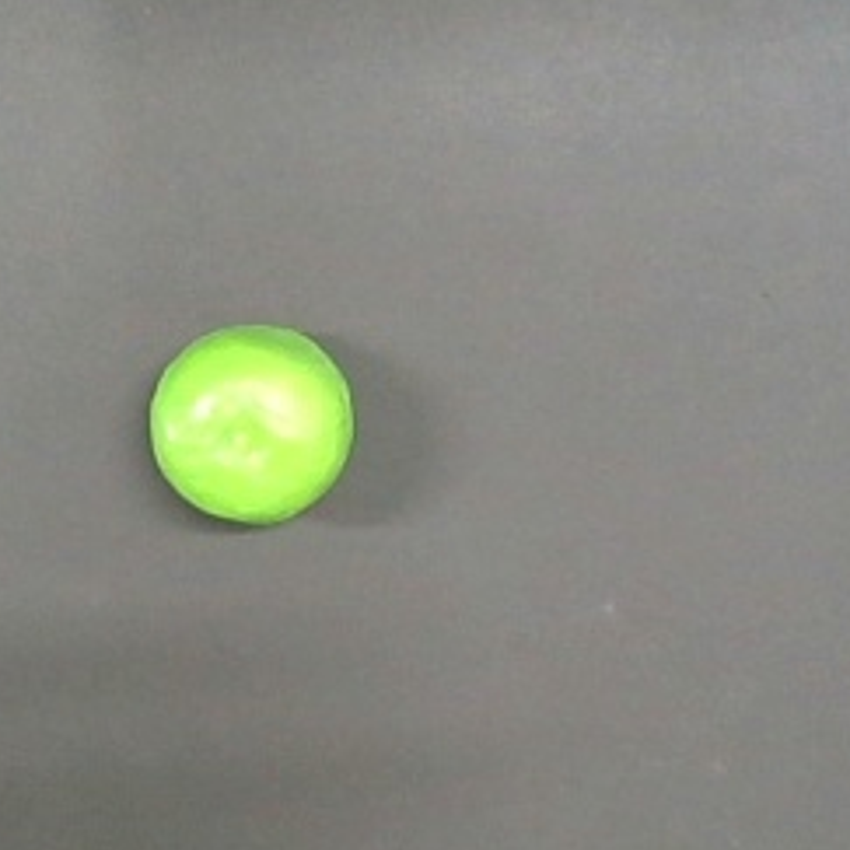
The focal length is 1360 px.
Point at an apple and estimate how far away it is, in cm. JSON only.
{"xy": [250, 421], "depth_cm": 49.9}
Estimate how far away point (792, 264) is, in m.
0.56
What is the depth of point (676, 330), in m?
0.56
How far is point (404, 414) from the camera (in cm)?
56.7
